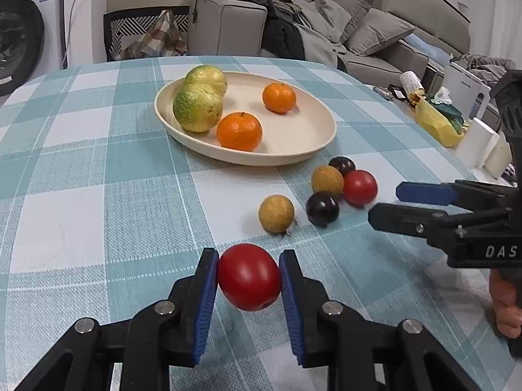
> If the robot picked up the yellow bag at [428, 117] and carried it over to the red tomato at [247, 272], would it move up or down in the image?
Down.
> which direction does the yellow bag at [428, 117] have to move sideways to be centered in the pic?
Left.
> So the gripper opens to 0.01 meters. Is the red tomato at [247, 272] too wide for it?
Yes.
> Would a person carrying the yellow bag at [428, 117] over to the big green-yellow fruit at [198, 102] have to move it toward the right or the left side of the photo?
Left.
> Horizontally in the image, is the yellow bag at [428, 117] on the left or the right of the red tomato at [247, 272]?
Right.
